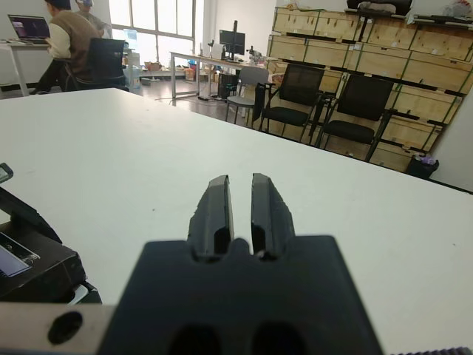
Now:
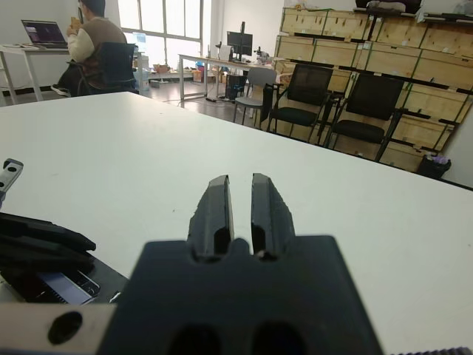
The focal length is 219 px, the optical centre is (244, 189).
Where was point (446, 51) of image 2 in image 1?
[435, 53]
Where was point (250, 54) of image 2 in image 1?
[242, 53]
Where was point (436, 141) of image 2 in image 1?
[424, 142]
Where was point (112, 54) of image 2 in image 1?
[101, 50]
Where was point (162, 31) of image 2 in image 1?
[153, 28]
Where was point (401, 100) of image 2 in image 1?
[391, 101]
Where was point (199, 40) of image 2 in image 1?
[192, 38]
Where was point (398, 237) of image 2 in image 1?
[384, 236]
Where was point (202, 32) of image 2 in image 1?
[195, 31]
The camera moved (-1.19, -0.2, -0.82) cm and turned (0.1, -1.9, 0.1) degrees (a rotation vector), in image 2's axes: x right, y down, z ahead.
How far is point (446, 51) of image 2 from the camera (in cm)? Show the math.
Same point in image 1: (435, 53)
Lens distortion: too large to triangulate
Depth ≈ 211.6 cm
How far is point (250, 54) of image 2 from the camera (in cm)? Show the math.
Same point in image 1: (242, 53)
Lens distortion: small
Corrected for the turn = (242, 53) rotated by (-0.1, 1.9, -0.1) degrees = (249, 53)
Parallax in x = 249 - 250 = -1 px, too small to triangulate
Depth ≈ 422.1 cm
